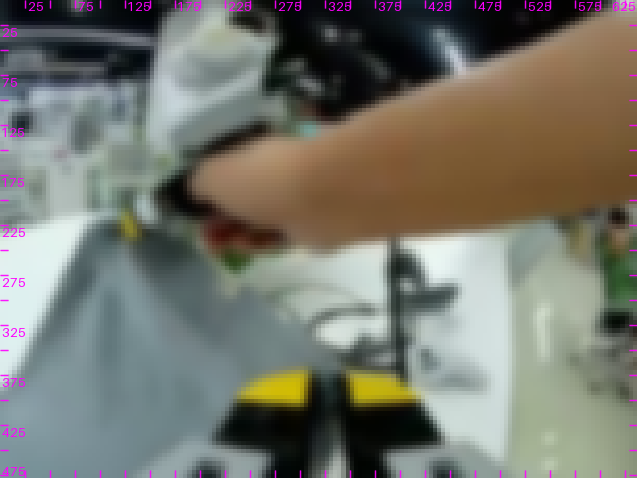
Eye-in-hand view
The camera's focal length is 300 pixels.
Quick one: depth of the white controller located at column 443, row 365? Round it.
0.38 meters

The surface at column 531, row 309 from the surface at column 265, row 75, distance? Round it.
3.14 meters

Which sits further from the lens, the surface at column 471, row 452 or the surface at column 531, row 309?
The surface at column 531, row 309

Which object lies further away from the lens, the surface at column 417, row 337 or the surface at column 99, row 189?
The surface at column 99, row 189

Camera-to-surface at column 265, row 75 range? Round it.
0.16 meters

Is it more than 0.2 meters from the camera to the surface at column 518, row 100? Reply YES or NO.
NO

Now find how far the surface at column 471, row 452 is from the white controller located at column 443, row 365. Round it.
0.38 meters

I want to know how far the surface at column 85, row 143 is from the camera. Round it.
2.35 meters

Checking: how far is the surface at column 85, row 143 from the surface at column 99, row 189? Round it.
0.80 meters

